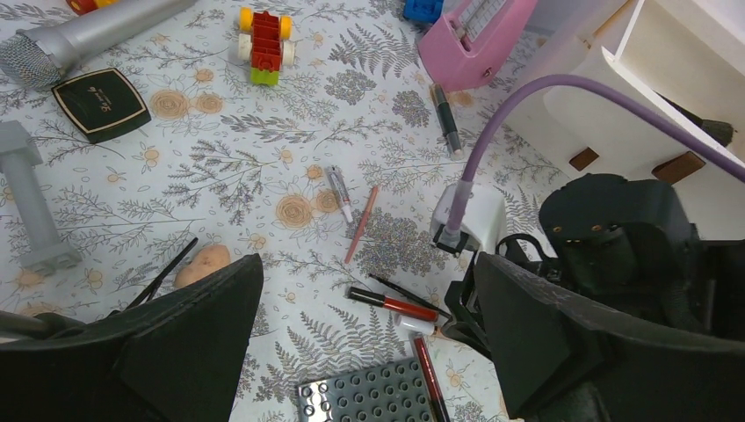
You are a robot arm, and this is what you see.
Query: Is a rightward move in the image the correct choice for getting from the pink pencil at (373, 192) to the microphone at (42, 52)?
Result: No
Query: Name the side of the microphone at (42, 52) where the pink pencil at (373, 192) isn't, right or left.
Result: Left
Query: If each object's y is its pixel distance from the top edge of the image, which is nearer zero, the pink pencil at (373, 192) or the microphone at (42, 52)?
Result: The microphone
